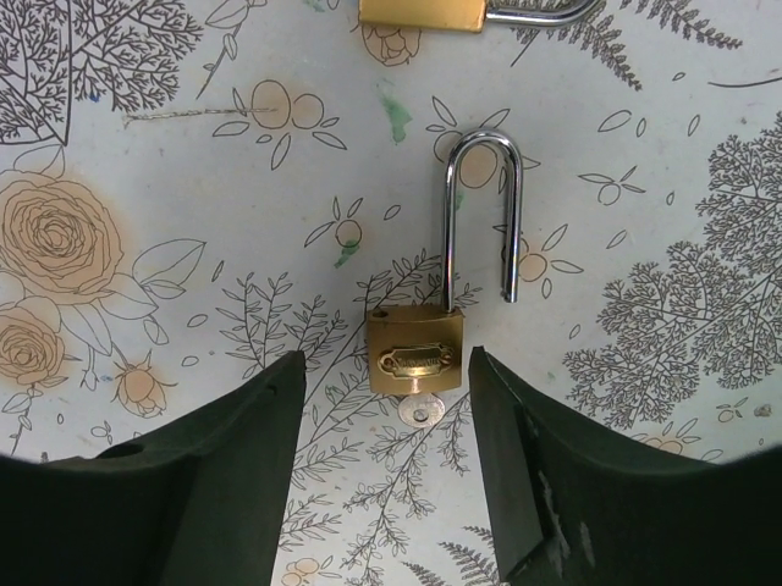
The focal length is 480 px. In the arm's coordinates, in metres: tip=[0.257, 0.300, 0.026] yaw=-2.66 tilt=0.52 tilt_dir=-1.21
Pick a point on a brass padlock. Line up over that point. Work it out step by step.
Brass padlock: at (413, 341)
Spot straight below the gripper: (386, 359)
Error right in the picture ≈ 0.008 m
Error up in the picture ≈ 0.006 m
Picture right, in the arm's axes = (cos(yaw), sin(yaw)) = (cos(-2.66), sin(-2.66)) = (-0.886, -0.463)
Picture up, in the arm's axes = (-sin(yaw), cos(yaw)) = (0.463, -0.886)
Move = error right × picture right + error up × picture up = 0.008 × (-0.886, -0.463) + 0.006 × (0.463, -0.886) = (-0.004, -0.009) m
New position = tip + move = (0.257, 0.300) + (-0.004, -0.009) = (0.253, 0.291) m
Distance to move = √((-0.004)² + (-0.009)²) = 0.010 m
Lined up to begin with (within 0.02 m)? 0.010 < 0.02, so yes
